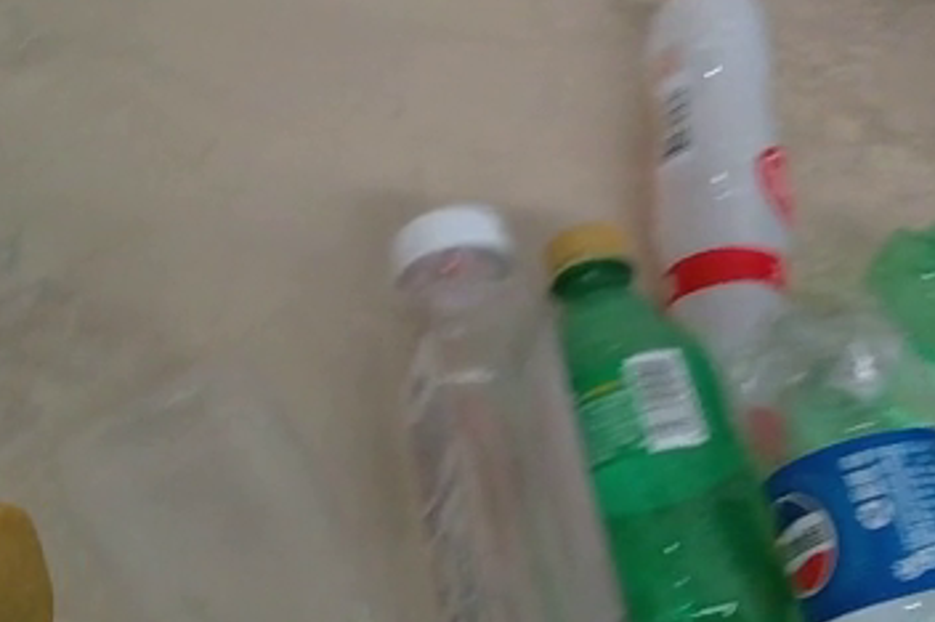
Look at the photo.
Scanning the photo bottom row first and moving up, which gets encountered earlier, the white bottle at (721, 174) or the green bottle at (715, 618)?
The green bottle
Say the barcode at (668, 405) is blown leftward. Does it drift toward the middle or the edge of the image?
The middle
